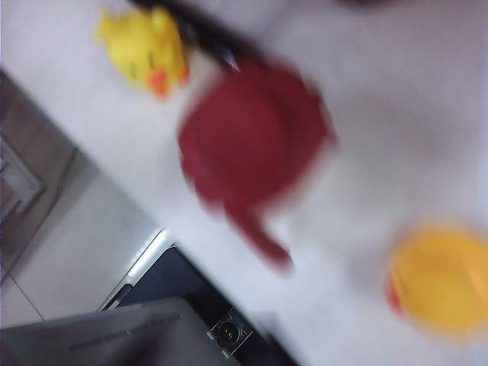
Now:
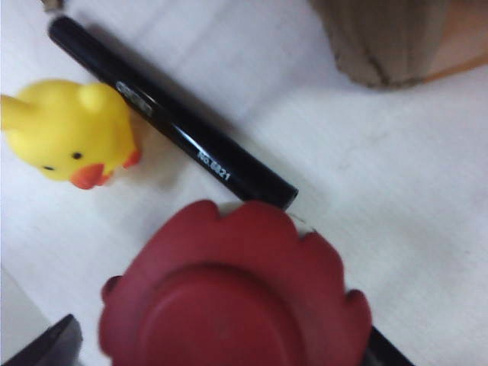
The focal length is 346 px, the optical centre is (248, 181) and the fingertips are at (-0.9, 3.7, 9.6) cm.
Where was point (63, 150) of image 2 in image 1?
[143, 55]
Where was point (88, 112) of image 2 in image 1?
[157, 33]
